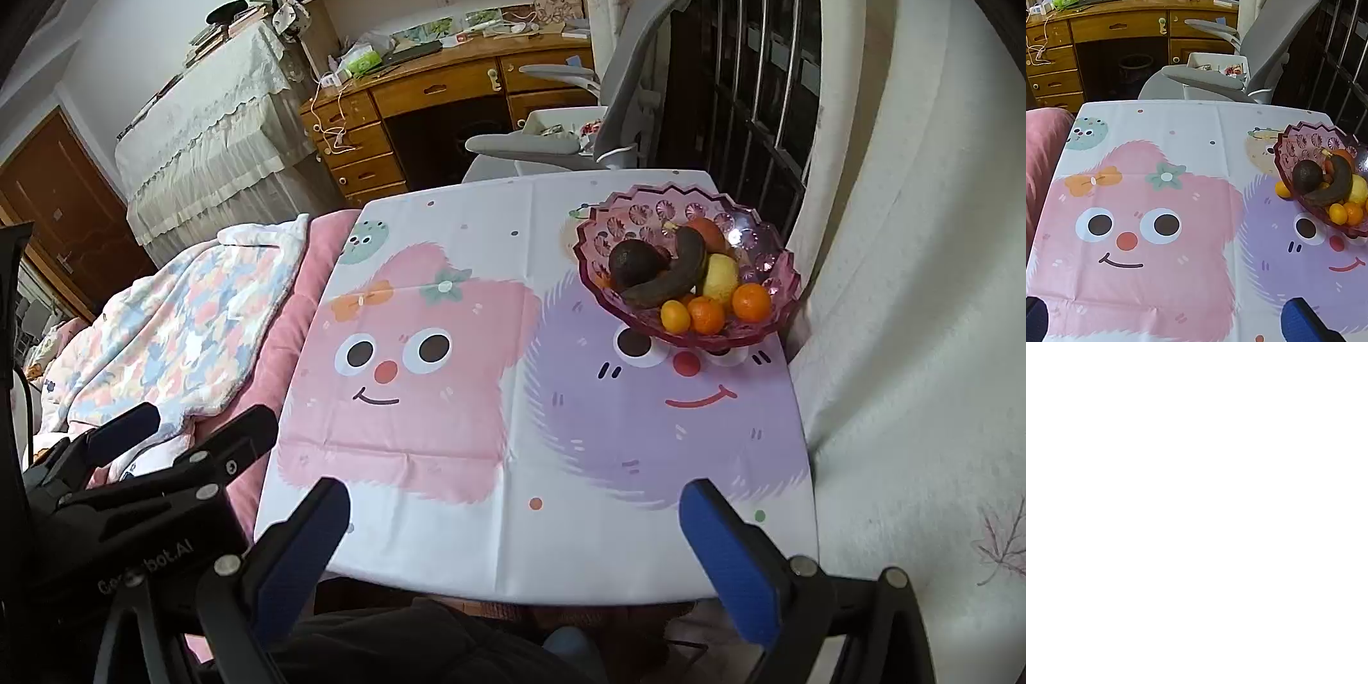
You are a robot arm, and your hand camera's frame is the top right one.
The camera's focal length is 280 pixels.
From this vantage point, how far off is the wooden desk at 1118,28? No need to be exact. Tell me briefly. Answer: About 125 cm.
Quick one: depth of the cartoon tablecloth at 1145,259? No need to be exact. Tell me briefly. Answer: About 41 cm.
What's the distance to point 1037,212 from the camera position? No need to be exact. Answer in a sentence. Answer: The camera is 68 cm from point 1037,212.
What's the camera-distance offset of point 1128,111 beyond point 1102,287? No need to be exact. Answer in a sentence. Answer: It's 29 cm farther away.
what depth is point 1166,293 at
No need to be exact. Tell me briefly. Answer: Depth: 37 cm.
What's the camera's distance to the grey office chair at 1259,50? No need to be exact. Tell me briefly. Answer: 90 cm or so.
